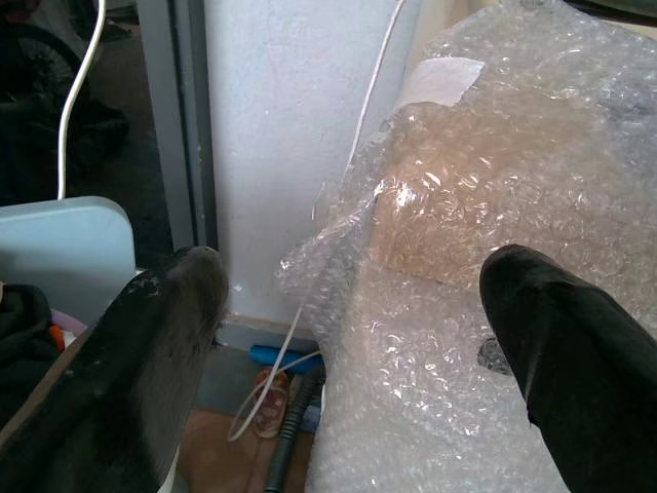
For this photo, is the point at x=408, y=321 or the bubble wrap at x=482, y=205 closer to the camera?

bubble wrap at x=482, y=205

For this photo, is the point at x=136, y=342 or the point at x=195, y=222 closer to the camera?

point at x=136, y=342

For this photo, is the point at x=280, y=408 or the point at x=347, y=205 closer to the camera?

point at x=347, y=205

In this picture, how far from the camera is the point at x=475, y=73? Give it in centimeters. Leave out the unit.

18.6

need distance the point at x=475, y=73 to the bubble wrap at x=482, y=205
Give it in centimeters. Leave out the unit.

6.4

How far away does the point at x=436, y=245 sit from the point where this was shot? Give it in centimeters. Leave out the unit.

17.7

